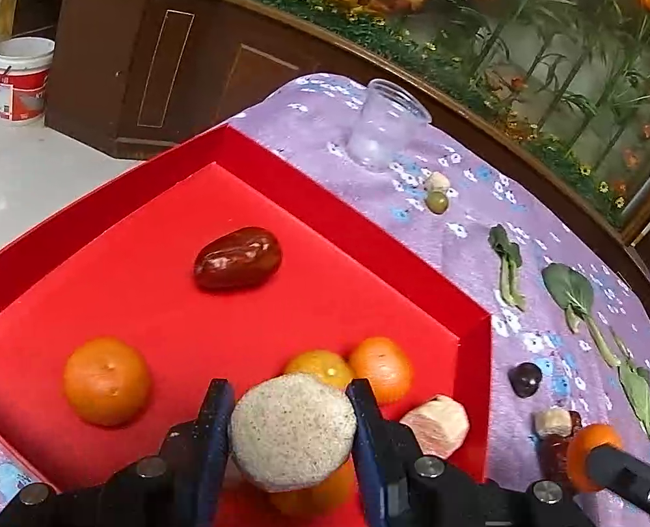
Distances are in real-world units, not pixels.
The distance separating the spot at pixel (199, 84) and the spot at pixel (382, 48) is roughly twenty-seven inches.
A string stretched from the spot at pixel (321, 113) to the spot at pixel (75, 423) would measure seventeen inches.
The spot at pixel (232, 378) appears at a camera distance of seven inches.
Going straight from the spot at pixel (385, 463) to the spot at pixel (232, 378) covers four inches.
Looking at the spot at pixel (75, 423) and the spot at pixel (330, 60), the one further back is the spot at pixel (330, 60).
The range from the camera to the spot at pixel (321, 113) is nineteen inches.
